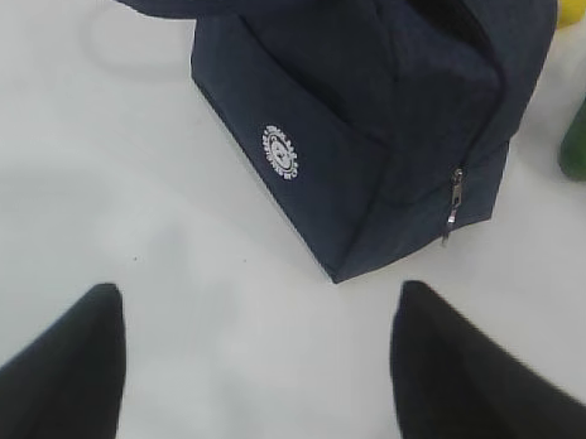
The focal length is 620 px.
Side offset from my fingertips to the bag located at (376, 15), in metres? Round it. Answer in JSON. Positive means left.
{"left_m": -0.04}
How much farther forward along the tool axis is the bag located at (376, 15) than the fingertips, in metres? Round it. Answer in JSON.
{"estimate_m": 0.13}
